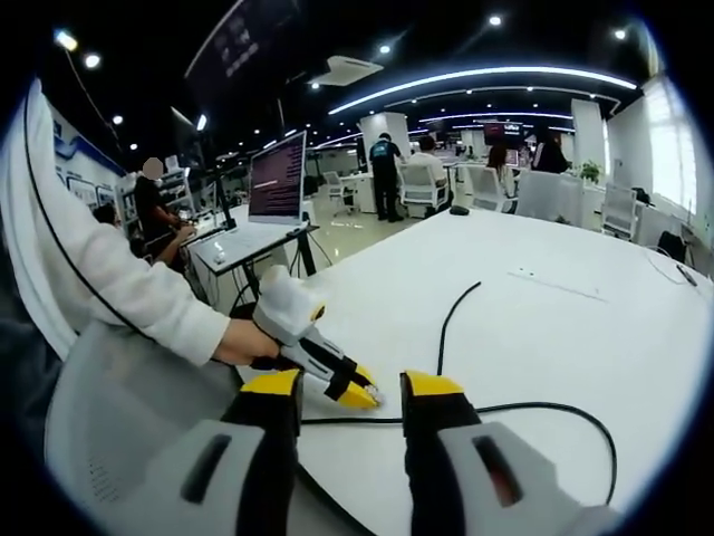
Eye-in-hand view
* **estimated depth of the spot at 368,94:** 3.91 metres.
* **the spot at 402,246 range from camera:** 0.76 metres.
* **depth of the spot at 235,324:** 0.25 metres.
